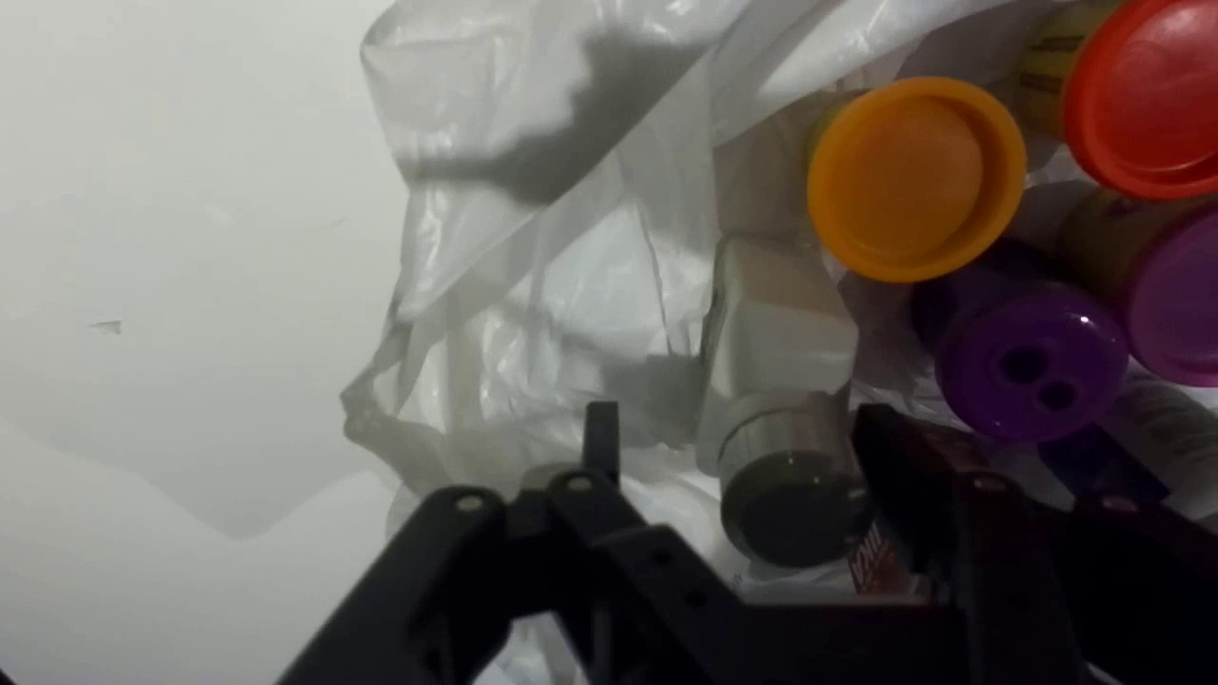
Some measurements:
camera to the white bottle distance pls
A) 9.5 centimeters B) 16.4 centimeters
B
For this image, determine the depth of the light purple-lidded jar at (1180,295).
A) 8.2 centimeters B) 39.5 centimeters C) 18.0 centimeters
C
Measured side to side, is the orange-lidded jar at (914,181) larger than 9 centimeters?
A) Yes B) No
B
Quick one: depth of the orange-lidded jar at (914,181)?
A) 28.1 centimeters B) 45.1 centimeters C) 17.4 centimeters D) 10.8 centimeters
C
